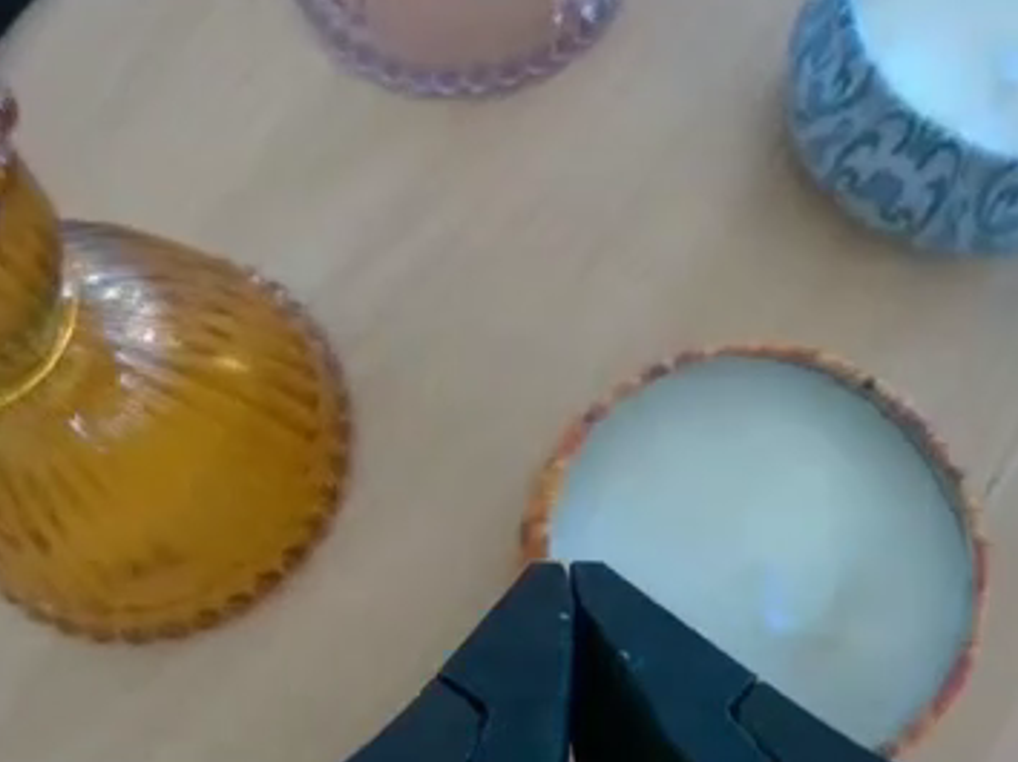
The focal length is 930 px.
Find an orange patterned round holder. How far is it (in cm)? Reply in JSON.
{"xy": [769, 536], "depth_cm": 12.5}
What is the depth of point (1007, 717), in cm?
28.6
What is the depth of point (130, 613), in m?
0.145
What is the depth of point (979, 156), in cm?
13.4
